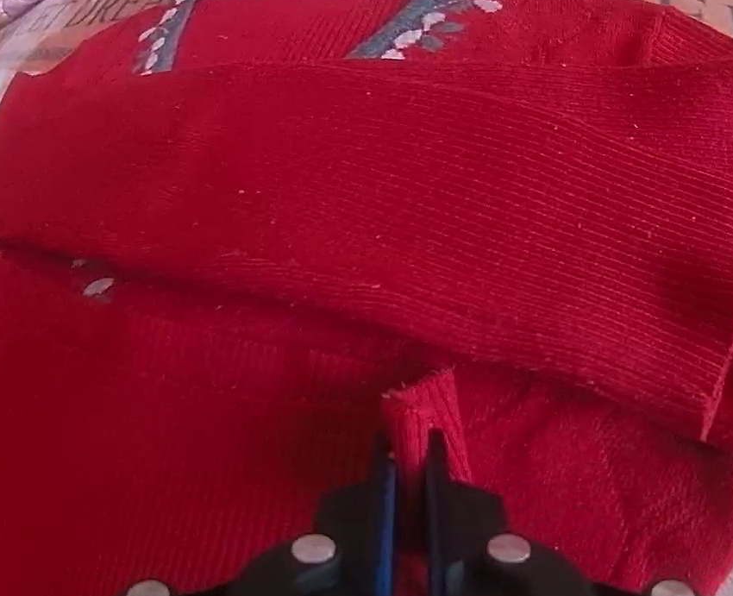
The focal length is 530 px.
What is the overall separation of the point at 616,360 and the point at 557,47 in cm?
13.3

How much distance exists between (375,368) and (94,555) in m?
0.109

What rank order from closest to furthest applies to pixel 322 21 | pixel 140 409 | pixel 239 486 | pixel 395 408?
pixel 395 408
pixel 239 486
pixel 140 409
pixel 322 21

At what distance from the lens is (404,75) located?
18.9cm

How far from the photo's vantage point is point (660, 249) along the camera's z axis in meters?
0.128

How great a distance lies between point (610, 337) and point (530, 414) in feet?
0.094

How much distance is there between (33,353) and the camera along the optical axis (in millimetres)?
184

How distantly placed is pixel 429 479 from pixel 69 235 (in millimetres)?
184

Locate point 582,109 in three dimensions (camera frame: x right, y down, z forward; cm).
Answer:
(7.1, -6.4, 15.9)

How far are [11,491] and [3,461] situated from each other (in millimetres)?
14

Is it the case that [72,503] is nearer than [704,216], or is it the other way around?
[704,216]

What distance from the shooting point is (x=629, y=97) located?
15.3 centimetres

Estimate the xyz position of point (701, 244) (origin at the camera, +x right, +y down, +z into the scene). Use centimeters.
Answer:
(9.1, -1.6, 12.4)

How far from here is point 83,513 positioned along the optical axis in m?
0.145

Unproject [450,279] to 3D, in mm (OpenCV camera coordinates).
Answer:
(23, -5, 141)

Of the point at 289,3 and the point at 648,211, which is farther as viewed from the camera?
the point at 289,3

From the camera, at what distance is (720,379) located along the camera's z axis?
10.7cm

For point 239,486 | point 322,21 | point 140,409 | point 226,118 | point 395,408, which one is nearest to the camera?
point 395,408

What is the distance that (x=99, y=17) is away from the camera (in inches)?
14.13

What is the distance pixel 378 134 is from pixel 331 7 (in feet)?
0.374

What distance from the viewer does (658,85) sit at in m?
0.149

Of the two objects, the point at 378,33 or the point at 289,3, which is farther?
the point at 289,3

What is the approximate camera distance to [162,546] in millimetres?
134
